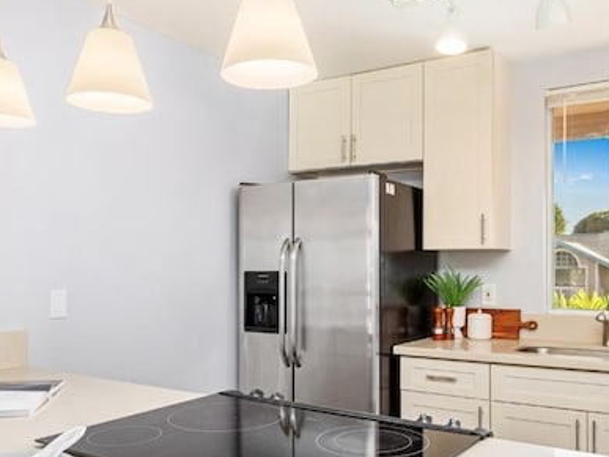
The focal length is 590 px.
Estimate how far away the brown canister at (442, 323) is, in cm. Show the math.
Edge pixels: (442, 306), (441, 339)
Actual size ≈ 18.0 cm
Size in pixels = √((442 − 441)² + (339 − 306)²) = 33 px
Depth = focal length × actual size ÷ size in pixels = 590 × 18.0 ÷ 33 = 321.8 cm
